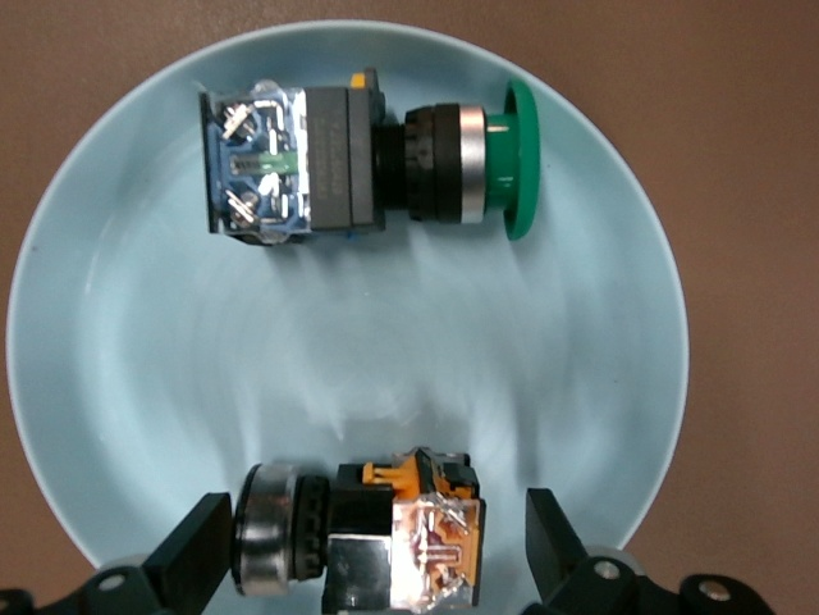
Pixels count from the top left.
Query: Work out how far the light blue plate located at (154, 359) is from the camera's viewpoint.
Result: about 15.1 centimetres
